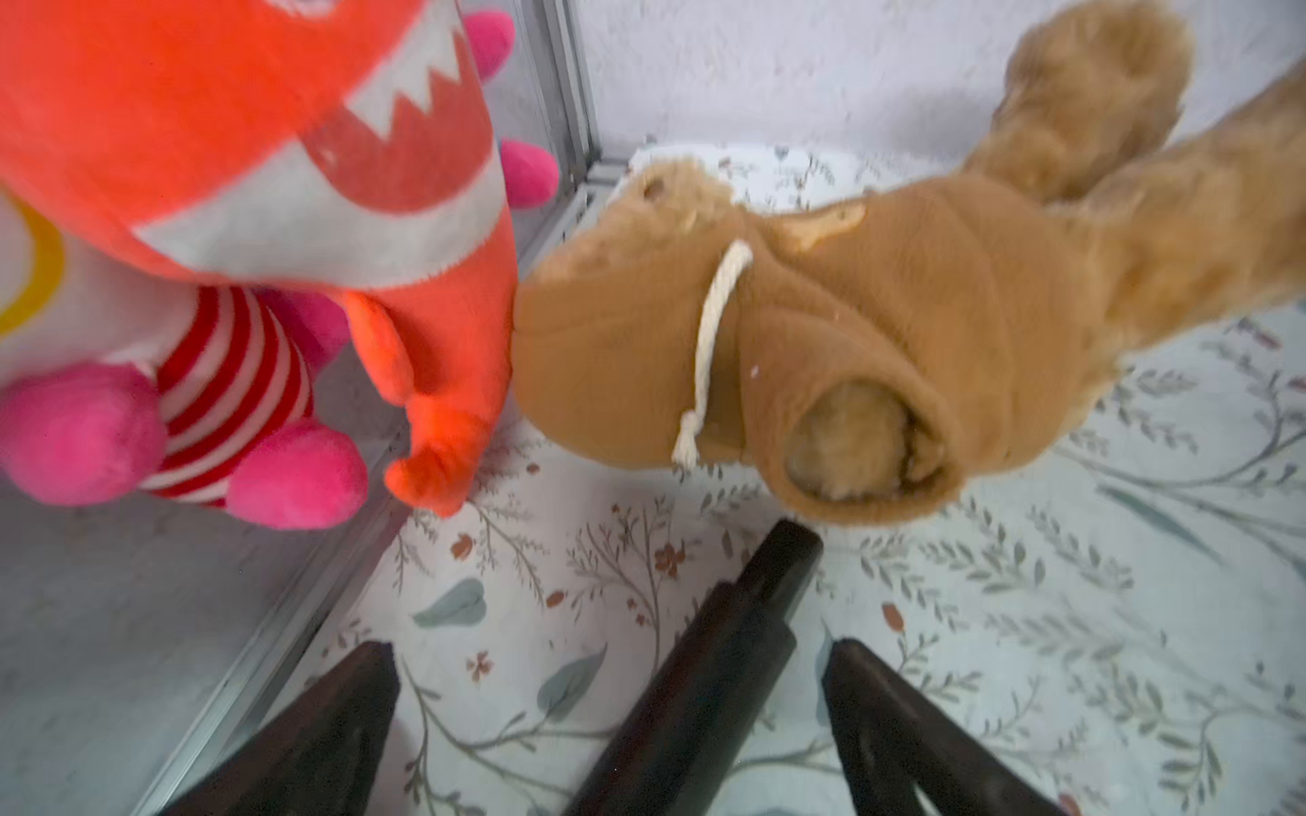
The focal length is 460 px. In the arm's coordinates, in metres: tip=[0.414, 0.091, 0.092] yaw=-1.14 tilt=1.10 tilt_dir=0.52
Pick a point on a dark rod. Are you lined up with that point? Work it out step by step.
Dark rod: at (705, 671)
Going straight down, the gripper lands at: (661, 688)
Offset right in the image ≈ 0.014 m
Offset up in the image ≈ 0.004 m
Image right, in the arm's axes = (cos(yaw), sin(yaw)) = (cos(-1.14), sin(-1.14)) = (0.418, -0.909)
Image up, in the arm's axes = (-sin(yaw), cos(yaw)) = (0.909, 0.418)
Move = offset right × image right + offset up × image up = 0.014 × (0.418, -0.909) + 0.004 × (0.909, 0.418) = (0.009, -0.011) m
New position = tip + move = (0.414, 0.091) + (0.009, -0.011) = (0.423, 0.080) m
Length of the move = √(0.009² + (-0.011)²) = 0.014 m
Lined up (within 0.02 m)? 0.014 < 0.02, so yes
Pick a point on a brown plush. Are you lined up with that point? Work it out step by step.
Brown plush: at (814, 338)
Going straight down, the gripper lands at: (661, 688)
Offset right in the image ≈ 0.047 m
Offset up in the image ≈ 0.060 m
Image right, in the arm's axes = (cos(yaw), sin(yaw)) = (cos(-1.14), sin(-1.14)) = (0.418, -0.909)
Image up, in the arm's axes = (-sin(yaw), cos(yaw)) = (0.909, 0.418)
Move = offset right × image right + offset up × image up = 0.047 × (0.418, -0.909) + 0.060 × (0.909, 0.418) = (0.074, -0.018) m
New position = tip + move = (0.414, 0.091) + (0.074, -0.018) = (0.488, 0.073) m
Length of the move = √(0.074² + (-0.018)²) = 0.076 m
Lined up (within 0.02 m)? 0.076 ≥ 0.02, so no
